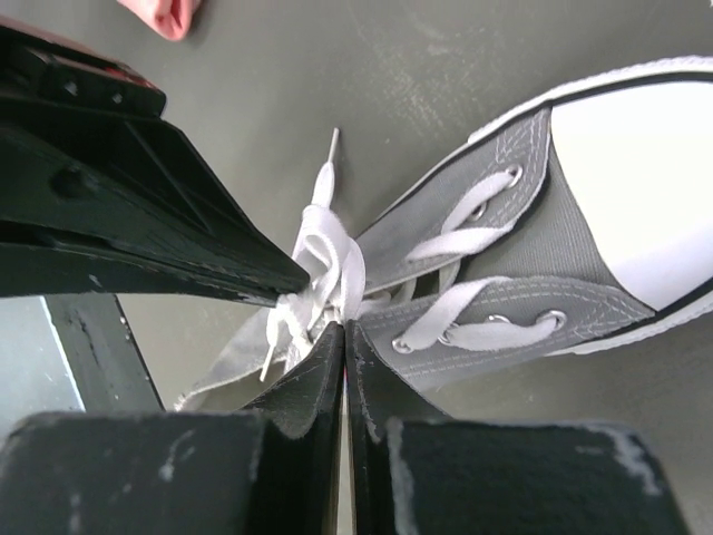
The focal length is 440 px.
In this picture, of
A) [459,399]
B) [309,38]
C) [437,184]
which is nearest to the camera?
[437,184]

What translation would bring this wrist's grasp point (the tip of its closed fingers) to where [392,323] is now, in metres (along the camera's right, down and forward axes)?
(0.016, -0.002, 0.003)

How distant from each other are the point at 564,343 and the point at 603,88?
0.267ft

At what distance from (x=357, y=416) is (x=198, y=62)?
29.0 centimetres

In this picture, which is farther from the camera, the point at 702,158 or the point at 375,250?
the point at 375,250

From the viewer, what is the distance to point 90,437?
0.033 metres

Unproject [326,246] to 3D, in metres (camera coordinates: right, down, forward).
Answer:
(-0.010, -0.008, 0.149)

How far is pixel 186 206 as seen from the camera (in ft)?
0.459

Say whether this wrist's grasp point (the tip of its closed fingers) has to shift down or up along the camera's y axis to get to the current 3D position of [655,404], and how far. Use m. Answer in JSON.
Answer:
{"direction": "down", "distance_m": 0.030}

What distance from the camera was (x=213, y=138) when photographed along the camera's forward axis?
0.945 feet

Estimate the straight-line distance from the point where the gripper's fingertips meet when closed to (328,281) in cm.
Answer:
1.8

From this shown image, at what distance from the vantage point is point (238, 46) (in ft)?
0.876

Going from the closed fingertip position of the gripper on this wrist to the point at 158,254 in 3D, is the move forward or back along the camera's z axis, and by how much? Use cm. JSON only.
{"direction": "back", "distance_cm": 2.4}

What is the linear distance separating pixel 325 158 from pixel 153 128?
10.4cm

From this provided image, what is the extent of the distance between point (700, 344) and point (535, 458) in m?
0.162

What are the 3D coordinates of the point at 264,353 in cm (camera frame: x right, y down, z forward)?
(-4.5, 4.0, 21.2)

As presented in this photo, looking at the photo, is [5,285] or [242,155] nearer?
[5,285]

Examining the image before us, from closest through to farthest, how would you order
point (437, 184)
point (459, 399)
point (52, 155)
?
point (52, 155) → point (437, 184) → point (459, 399)

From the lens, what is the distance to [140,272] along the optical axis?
126 millimetres

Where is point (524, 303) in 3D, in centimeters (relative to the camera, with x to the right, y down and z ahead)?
(5.2, 1.0, 13.6)

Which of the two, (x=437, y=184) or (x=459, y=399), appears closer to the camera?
(x=437, y=184)

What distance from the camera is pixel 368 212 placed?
0.739 feet

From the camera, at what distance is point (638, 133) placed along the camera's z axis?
4.84 inches

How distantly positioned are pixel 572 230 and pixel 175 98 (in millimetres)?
283

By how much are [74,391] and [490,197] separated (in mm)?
460

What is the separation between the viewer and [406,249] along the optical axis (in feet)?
0.569

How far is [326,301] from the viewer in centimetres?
15.6
